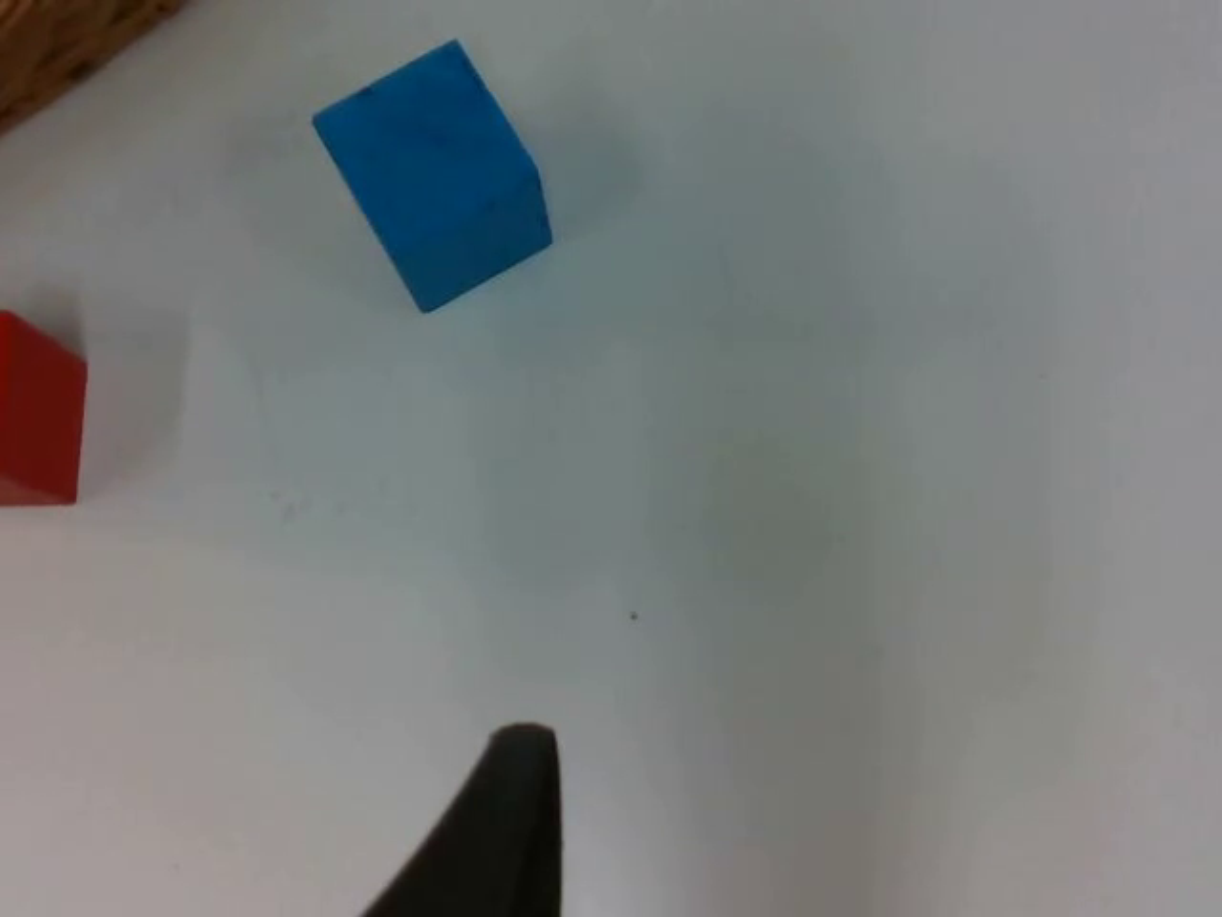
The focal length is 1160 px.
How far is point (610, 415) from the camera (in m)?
0.370
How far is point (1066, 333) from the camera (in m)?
0.371
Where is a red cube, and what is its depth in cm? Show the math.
Pixel: (44, 373)
Opposite edges: (43, 335), (43, 503)
Apparent span = 503 - 335 = 168 px
Actual span: about 5.1 cm
Distance = focal length * actual span / apparent span = 1160 * 5.1 / 168 = 35.2 cm
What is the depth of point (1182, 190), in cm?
38.1
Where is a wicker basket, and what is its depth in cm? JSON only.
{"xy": [52, 39], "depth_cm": 36.7}
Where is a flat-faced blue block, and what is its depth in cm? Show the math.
Pixel: (440, 170)
Opposite edges: (386, 77), (497, 272)
Apparent span = sqrt((497 - 386)^2 + (272 - 77)^2) = 224 px
Actual span: about 6.6 cm
Distance = focal length * actual span / apparent span = 1160 * 6.6 / 224 = 34.2 cm
